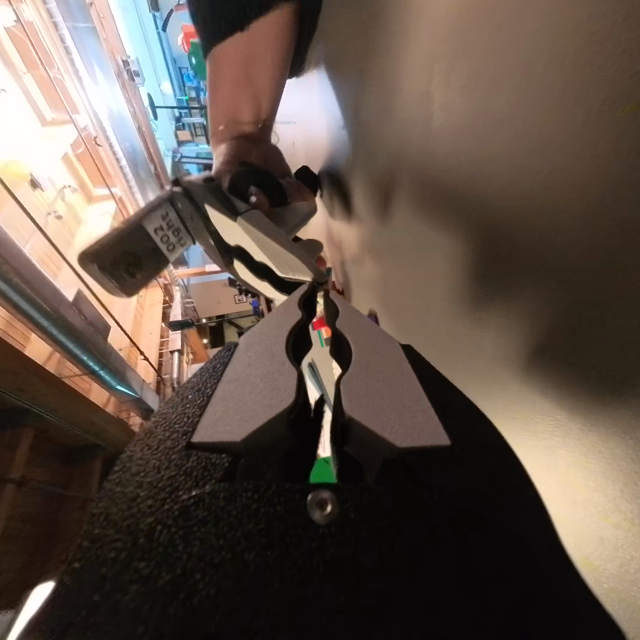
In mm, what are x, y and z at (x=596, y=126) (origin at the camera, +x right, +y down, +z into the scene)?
(62, -43, 60)

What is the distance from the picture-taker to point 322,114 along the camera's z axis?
21.0 cm

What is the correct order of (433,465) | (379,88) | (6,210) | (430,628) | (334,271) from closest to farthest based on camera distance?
(430,628), (433,465), (379,88), (334,271), (6,210)

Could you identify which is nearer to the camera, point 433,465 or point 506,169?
point 433,465

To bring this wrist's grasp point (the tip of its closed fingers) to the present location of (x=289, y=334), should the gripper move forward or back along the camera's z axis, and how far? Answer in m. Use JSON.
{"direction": "back", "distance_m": 0.053}

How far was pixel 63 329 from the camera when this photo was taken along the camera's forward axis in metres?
2.64

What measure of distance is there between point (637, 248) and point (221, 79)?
0.26m

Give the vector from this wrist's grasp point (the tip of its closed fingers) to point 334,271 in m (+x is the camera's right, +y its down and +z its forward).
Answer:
(0.014, -0.030, 0.102)

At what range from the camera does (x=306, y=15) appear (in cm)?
18.2

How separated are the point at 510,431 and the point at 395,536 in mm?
76

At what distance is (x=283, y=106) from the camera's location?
12.52 inches

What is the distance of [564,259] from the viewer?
0.233ft

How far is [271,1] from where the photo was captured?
17.4 cm

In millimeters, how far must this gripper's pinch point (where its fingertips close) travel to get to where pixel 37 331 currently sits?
3568

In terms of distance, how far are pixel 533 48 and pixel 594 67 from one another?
1.8cm

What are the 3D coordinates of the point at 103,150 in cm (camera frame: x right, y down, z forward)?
(-389.2, -304.7, 482.7)

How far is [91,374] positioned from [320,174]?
4.01m

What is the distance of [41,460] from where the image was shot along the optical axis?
3.07 meters

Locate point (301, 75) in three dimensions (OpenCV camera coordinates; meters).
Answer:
(-0.016, -0.215, 0.236)

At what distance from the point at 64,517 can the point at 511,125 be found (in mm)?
4956

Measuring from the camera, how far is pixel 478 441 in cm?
6.5

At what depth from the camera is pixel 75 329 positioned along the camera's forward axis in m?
2.74

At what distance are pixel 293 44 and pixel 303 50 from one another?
0.69 inches

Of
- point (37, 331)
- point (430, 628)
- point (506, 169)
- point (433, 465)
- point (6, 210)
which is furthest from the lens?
point (6, 210)

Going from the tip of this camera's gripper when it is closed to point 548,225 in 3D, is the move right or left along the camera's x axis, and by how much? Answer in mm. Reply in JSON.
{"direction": "right", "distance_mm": 62}

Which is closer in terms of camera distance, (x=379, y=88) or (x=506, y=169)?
(x=506, y=169)

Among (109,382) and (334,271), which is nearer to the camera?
(334,271)
